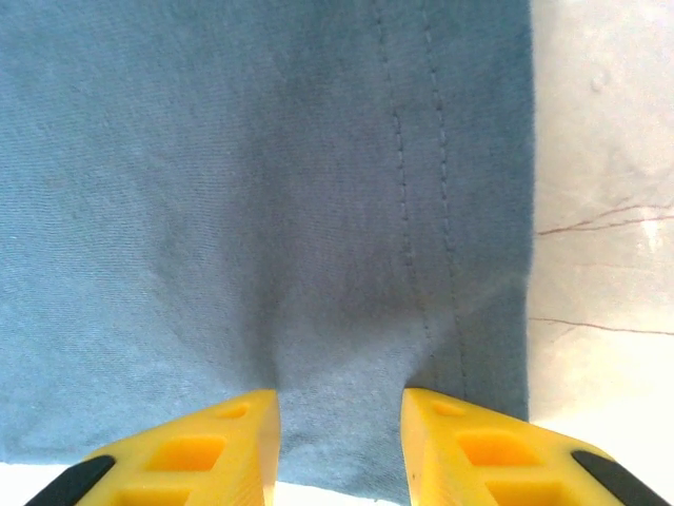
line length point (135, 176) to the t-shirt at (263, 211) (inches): 1.0
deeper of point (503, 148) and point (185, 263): point (185, 263)
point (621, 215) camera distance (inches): 2.5
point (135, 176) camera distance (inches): 3.1
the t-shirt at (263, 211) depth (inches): 3.1
